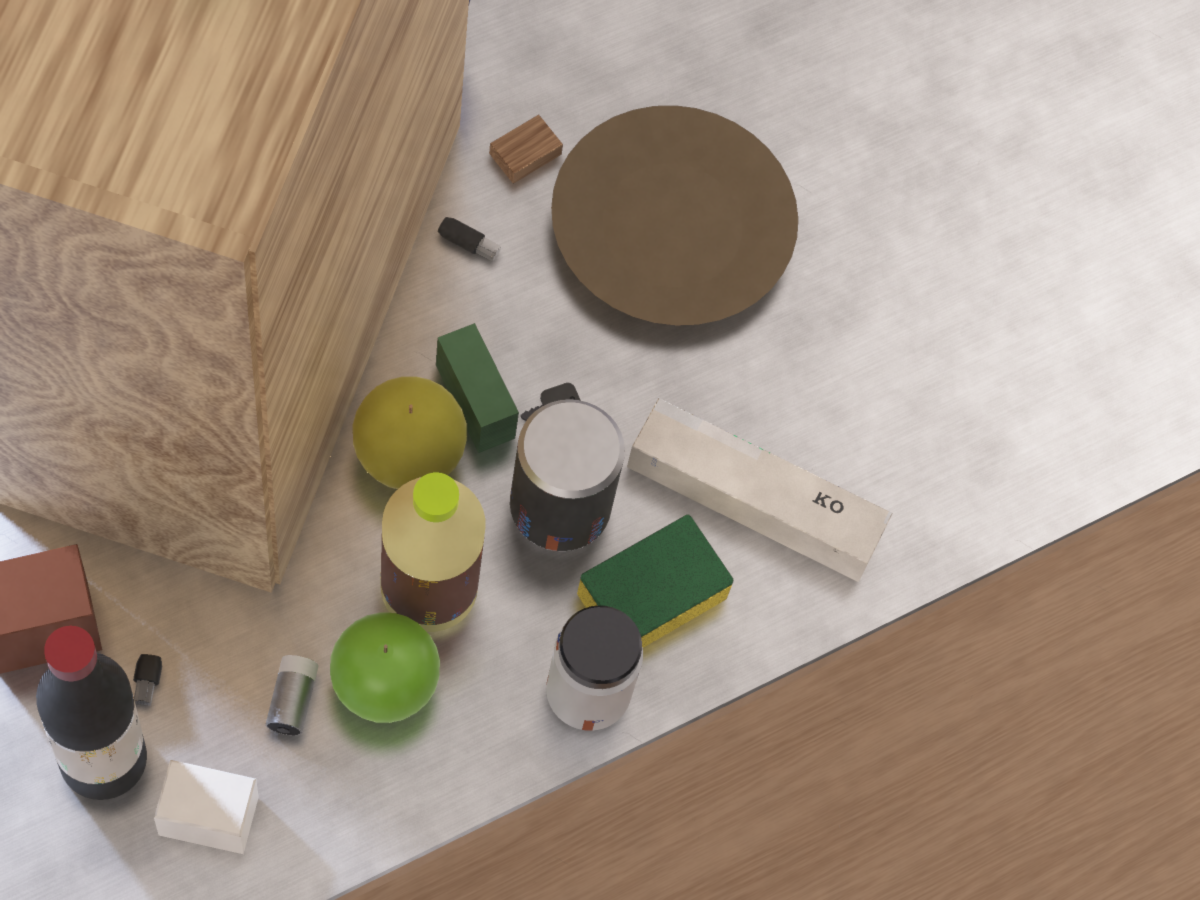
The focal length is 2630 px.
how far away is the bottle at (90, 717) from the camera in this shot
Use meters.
Its depth is about 1.65 metres.
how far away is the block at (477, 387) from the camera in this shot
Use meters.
Its depth is about 1.88 metres.
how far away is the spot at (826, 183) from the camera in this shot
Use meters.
Its depth is about 2.03 metres.
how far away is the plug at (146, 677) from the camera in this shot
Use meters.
Its depth is about 1.82 metres.
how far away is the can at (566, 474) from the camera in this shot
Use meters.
Its depth is about 1.80 metres.
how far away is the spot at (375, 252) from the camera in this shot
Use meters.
Its depth is about 1.81 metres.
